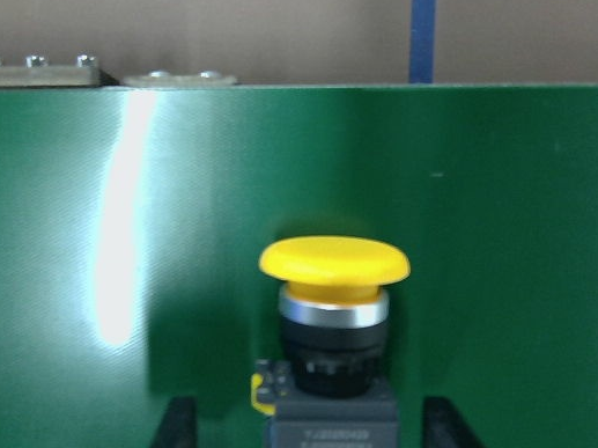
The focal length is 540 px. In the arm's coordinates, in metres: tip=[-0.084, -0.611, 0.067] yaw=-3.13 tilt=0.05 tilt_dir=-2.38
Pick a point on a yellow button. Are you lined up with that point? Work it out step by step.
Yellow button: pixel (326, 269)
Spot straight below the gripper: (316, 420)
Error right in the image ≈ 0.003 m
Error up in the image ≈ 0.048 m
Image right, in the arm's axes = (cos(yaw), sin(yaw)) = (cos(-3.13), sin(-3.13)) = (-1.000, -0.012)
Image up, in the arm's axes = (-sin(yaw), cos(yaw)) = (0.012, -1.000)
Move = error right × image right + error up × image up = 0.003 × (-1.000, -0.012) + 0.048 × (0.012, -1.000) = (-0.002, -0.048) m
New position = tip + move = (-0.084, -0.611) + (-0.002, -0.048) = (-0.086, -0.659) m
Length of the move = √((-0.002)² + (-0.048)²) = 0.048 m
Lined up (within 0.02 m)? 0.048 ≥ 0.02, so no
